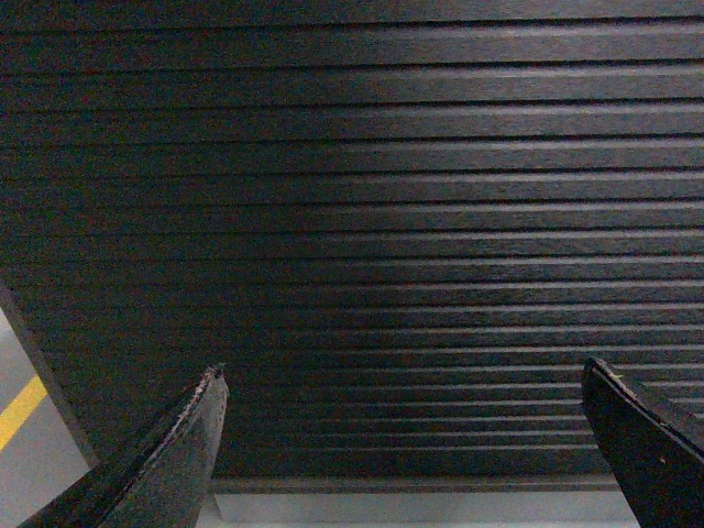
Please report the distance between the lens and pixel x=536, y=486. 47.8 centimeters
Please report the distance between the lens and pixel x=615, y=301. 35.8 centimeters
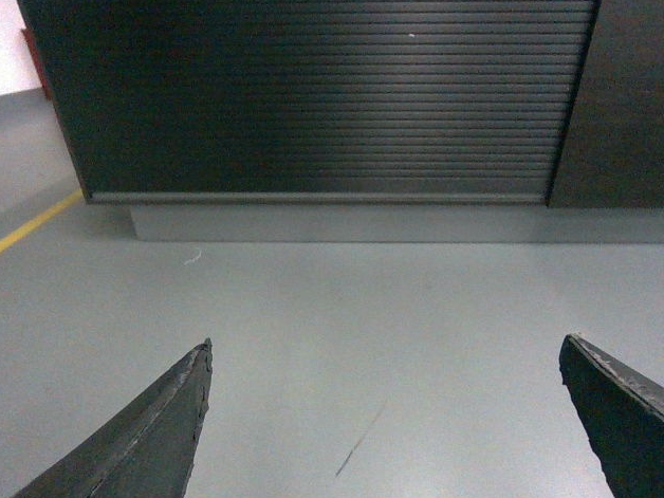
Please report the distance between the lens and pixel x=340, y=80. 107.1 centimeters
Please report the distance between the lens and pixel x=597, y=424. 8.2 centimeters
